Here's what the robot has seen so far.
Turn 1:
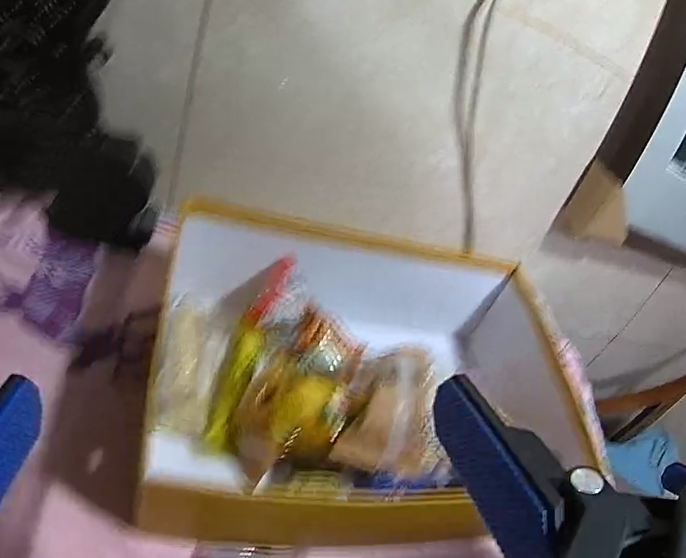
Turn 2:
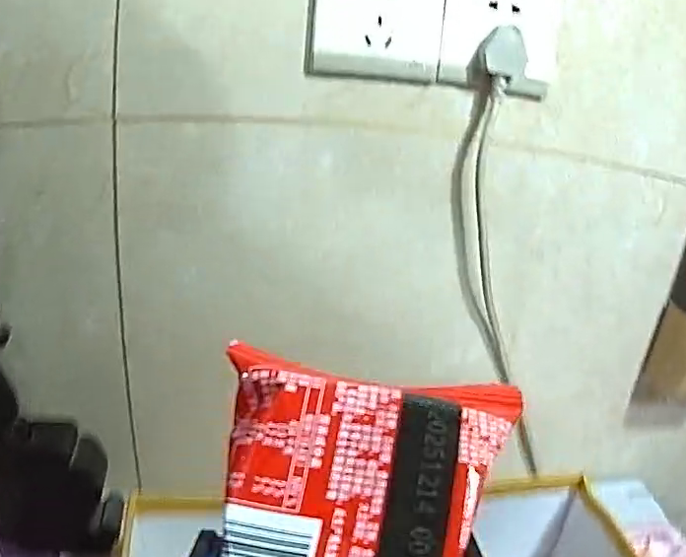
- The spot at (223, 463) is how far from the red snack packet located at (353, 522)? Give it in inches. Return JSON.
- {"result_in": 17.5}
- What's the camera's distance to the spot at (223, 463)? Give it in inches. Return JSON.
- {"result_in": 20.3}
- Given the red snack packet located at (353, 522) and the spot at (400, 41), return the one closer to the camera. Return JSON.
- {"result": "red snack packet located at (353, 522)"}
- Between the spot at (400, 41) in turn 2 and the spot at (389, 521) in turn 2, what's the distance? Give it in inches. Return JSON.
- {"result_in": 14.0}
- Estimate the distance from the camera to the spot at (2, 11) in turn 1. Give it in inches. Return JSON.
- {"result_in": 10.7}
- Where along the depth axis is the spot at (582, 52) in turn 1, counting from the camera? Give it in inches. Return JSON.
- {"result_in": 17.5}
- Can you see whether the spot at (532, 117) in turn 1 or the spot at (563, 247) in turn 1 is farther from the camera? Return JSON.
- {"result": "spot at (563, 247) in turn 1"}
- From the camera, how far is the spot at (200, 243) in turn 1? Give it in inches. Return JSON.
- {"result_in": 15.4}
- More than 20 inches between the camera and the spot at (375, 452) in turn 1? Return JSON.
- {"result": false}
